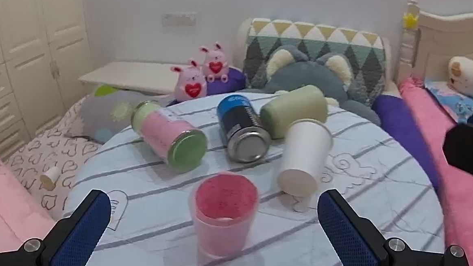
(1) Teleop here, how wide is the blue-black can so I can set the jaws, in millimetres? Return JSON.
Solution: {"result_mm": 59}
